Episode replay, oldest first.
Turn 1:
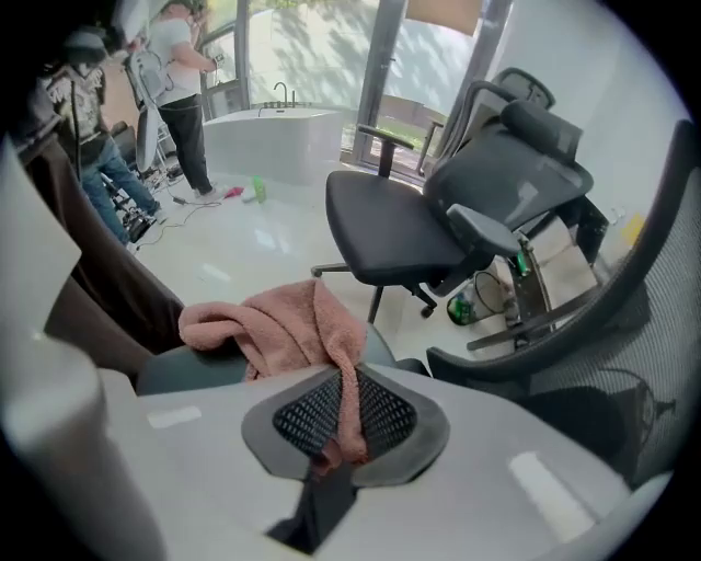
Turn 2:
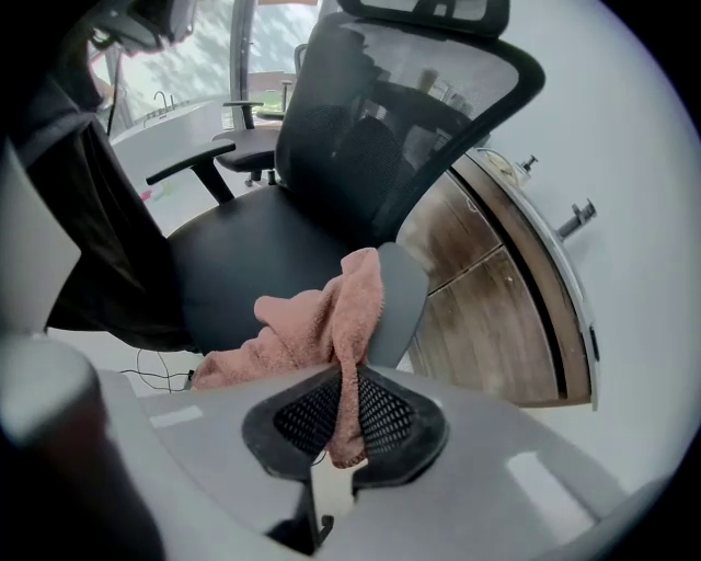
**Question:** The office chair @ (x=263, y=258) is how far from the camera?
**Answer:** 0.371 m or so.

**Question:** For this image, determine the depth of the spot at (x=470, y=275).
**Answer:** 0.392 m from the camera.

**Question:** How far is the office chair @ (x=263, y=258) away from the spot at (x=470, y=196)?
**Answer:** I get 0.550 m.

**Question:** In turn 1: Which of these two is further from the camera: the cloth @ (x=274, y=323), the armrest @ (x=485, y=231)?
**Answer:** The armrest is the more distant one.

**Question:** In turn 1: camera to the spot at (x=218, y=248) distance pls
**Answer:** That's 0.877 m.

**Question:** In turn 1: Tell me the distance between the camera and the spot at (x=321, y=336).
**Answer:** That's 0.111 m.

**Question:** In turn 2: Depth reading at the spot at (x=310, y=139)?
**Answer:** It's roughly 0.327 m from the lens.

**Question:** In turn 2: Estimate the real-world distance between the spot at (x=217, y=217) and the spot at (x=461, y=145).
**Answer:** ~0.610 m

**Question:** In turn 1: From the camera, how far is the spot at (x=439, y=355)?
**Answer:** 0.258 m or so.

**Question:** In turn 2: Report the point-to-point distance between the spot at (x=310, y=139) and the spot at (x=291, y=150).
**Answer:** The distance is about 0.076 m.

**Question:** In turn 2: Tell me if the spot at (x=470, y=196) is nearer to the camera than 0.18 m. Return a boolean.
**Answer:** False

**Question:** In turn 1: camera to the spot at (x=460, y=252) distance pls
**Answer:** The camera is 0.524 m from the spot at (x=460, y=252).

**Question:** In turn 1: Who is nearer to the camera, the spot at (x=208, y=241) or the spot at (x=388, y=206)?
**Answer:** It looks like the spot at (x=388, y=206) is nearer.

